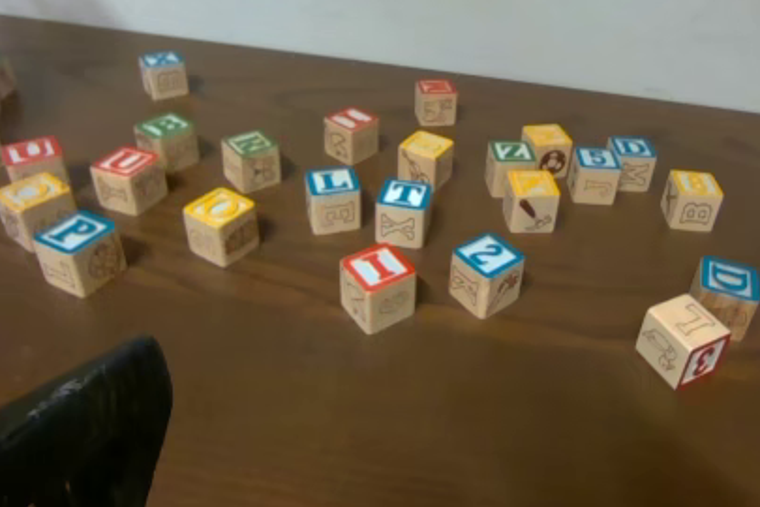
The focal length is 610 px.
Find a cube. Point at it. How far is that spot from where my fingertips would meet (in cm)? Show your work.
Where the fingertips would meet: pixel (467, 394), depth ≈ 9.5 cm
Cube: pixel (685, 335), depth ≈ 29.7 cm
Forward = object depth − fingertip depth = 29.7 − 9.5 = 20.2 cm
Right of the fingertips ≈ 10.6 cm
Down from the fingertips ≈ 4.6 cm
Distance = √(forward² + right² + down²) = √(20.2² + 10.6² + 4.6²) = 23.3 cm
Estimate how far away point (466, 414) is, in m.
0.283
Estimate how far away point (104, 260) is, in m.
0.326
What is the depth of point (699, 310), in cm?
31.1
